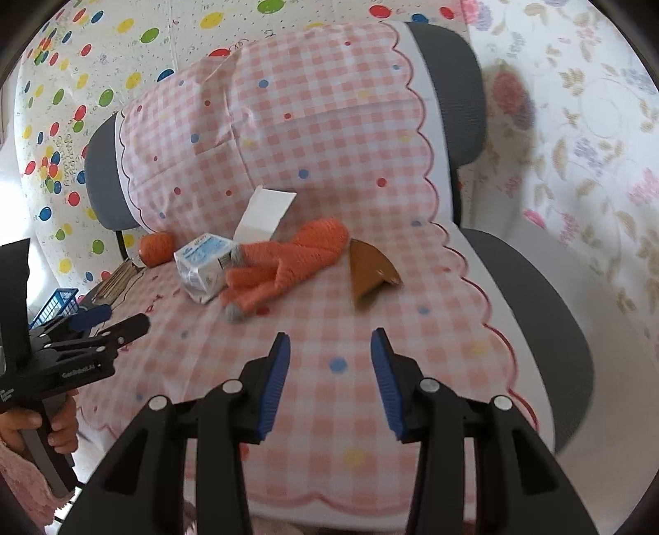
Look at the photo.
Hey, which is nearer the camera, the surface at column 460, row 229 or the surface at column 135, row 359? Tell me briefly.
the surface at column 135, row 359
Would the brown scrap be more than 500 millimetres from the camera in this shot? Yes or no?
No
